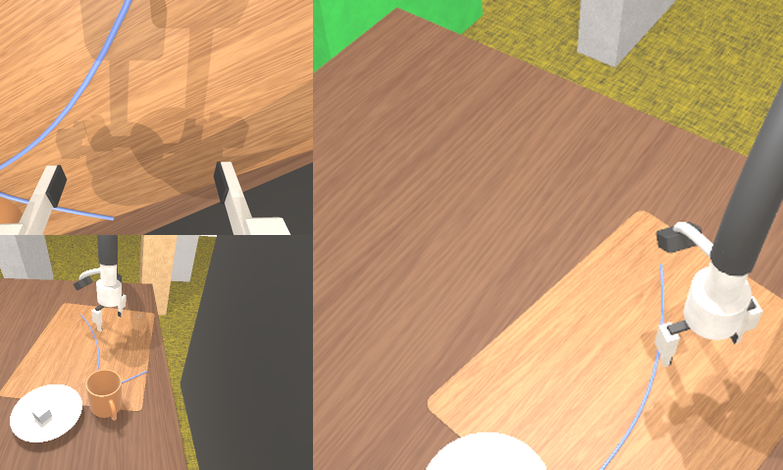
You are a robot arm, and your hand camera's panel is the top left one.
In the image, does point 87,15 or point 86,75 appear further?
point 86,75

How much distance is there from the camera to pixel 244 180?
26.6 centimetres

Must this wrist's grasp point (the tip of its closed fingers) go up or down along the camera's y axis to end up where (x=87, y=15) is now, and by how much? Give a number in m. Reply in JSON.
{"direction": "up", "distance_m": 0.104}

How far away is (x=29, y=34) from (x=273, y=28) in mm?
179

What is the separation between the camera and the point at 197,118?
205mm

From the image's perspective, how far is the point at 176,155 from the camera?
23.3 cm

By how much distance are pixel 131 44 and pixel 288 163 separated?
223 mm

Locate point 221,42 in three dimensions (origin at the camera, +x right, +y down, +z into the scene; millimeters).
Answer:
(50, -57, 163)

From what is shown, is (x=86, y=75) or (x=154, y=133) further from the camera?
(x=154, y=133)

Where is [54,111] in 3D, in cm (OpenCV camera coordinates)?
(-9.3, -0.5, 19.5)

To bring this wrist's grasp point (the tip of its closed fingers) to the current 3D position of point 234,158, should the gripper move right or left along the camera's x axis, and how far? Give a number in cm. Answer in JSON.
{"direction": "right", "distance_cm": 9.8}

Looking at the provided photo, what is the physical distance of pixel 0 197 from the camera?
0.875 ft

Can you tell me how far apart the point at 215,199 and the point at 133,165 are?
127mm

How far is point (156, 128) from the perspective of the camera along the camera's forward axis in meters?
0.211

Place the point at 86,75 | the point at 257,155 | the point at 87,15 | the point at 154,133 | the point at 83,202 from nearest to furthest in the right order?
the point at 87,15 → the point at 86,75 → the point at 154,133 → the point at 257,155 → the point at 83,202

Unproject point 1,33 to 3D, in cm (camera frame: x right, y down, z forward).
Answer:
(-11.2, -6.1, 15.4)

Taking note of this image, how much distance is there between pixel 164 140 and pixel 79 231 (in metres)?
0.223

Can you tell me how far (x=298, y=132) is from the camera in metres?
0.219

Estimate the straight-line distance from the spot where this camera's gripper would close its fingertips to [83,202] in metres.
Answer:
0.187

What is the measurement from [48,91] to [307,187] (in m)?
0.565

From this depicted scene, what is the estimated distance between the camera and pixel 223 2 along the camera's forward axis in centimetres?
14.7

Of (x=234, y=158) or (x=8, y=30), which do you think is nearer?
(x=8, y=30)

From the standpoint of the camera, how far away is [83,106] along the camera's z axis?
19.3cm

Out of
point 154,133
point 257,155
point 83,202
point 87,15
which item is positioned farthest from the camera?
point 83,202

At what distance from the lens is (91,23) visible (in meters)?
0.152

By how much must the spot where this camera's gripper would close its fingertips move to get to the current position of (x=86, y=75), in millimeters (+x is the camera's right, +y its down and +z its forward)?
(-48, -67, 42)
